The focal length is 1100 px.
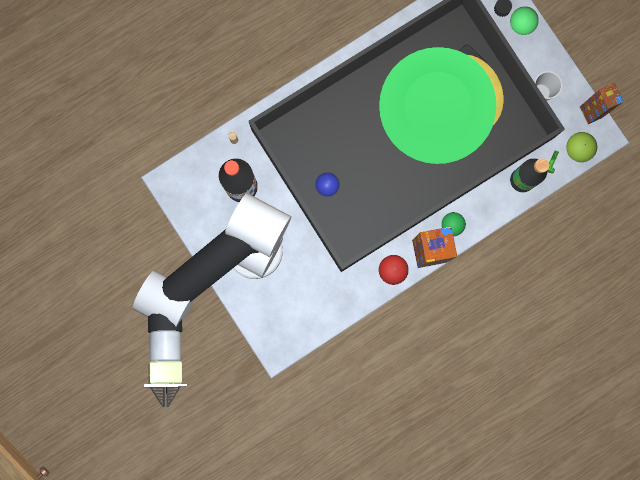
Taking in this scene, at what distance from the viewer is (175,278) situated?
2424mm

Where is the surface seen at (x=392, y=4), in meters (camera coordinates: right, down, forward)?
(0.215, -0.699, 3.259)

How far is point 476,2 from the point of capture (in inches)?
99.40

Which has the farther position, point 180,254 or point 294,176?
point 180,254

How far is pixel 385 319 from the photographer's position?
318.0cm

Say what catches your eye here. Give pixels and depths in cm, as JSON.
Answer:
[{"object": "plate", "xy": [437, 105], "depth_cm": 253.3}, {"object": "ball", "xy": [327, 184], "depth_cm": 254.5}]

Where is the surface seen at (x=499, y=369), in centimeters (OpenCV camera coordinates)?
(51.8, 37.4, 316.8)

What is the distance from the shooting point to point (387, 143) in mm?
2610

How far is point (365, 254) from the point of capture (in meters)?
2.470

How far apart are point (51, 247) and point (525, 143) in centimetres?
142.3

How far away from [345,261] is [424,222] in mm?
209

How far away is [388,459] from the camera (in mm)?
3146

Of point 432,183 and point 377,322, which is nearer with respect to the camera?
point 432,183

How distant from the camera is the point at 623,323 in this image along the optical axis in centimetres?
317.9

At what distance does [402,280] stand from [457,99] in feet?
1.428

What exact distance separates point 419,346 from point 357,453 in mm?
355

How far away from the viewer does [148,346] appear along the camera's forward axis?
124.94 inches

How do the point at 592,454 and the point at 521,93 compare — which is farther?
the point at 592,454
